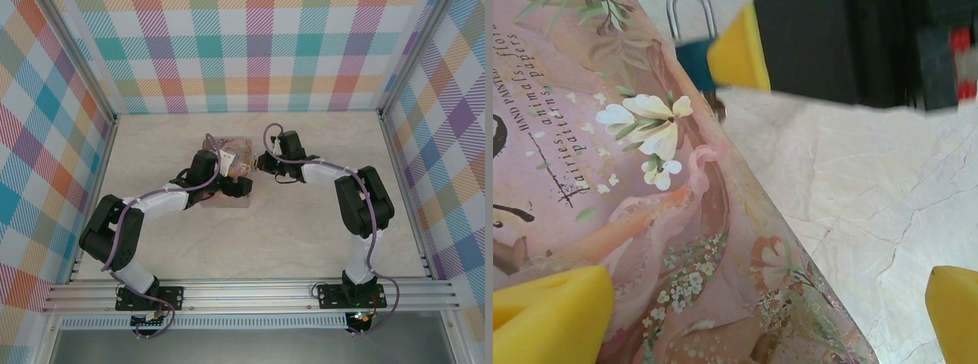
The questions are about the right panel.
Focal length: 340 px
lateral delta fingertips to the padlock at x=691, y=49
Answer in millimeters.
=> left by 35
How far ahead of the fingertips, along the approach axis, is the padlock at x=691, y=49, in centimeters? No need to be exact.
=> 9
